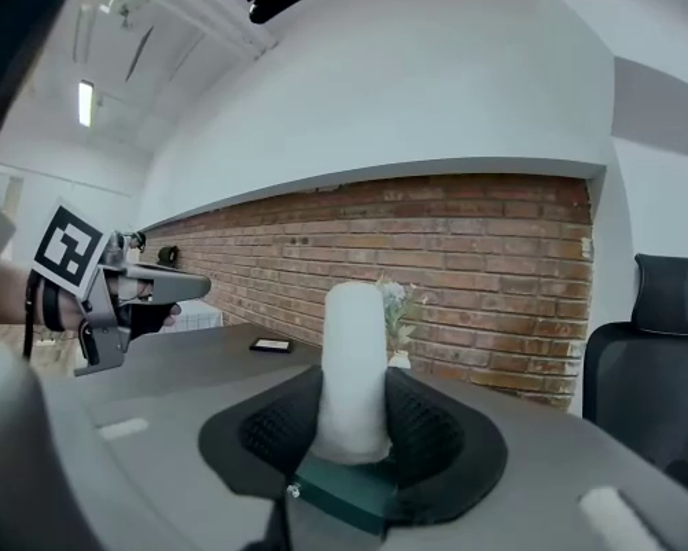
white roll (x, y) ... column 356, row 330
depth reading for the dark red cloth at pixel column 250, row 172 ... not in the image
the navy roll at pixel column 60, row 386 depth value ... not in this picture
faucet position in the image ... not visible
